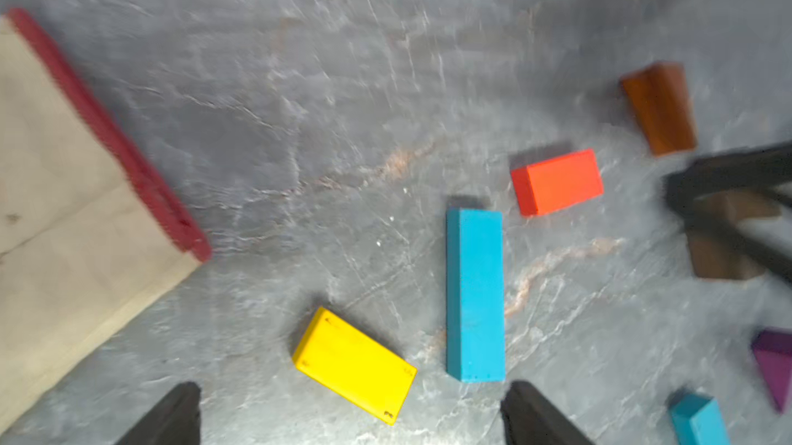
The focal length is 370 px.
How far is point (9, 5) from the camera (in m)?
0.171
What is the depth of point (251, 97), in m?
0.200
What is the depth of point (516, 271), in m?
0.239
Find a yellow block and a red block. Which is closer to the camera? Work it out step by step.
Yellow block: at (338, 357), depth: about 18.4 cm
Red block: at (559, 182), depth: about 23.9 cm
Compare the depths: 18.4 < 23.9
Answer: yellow block
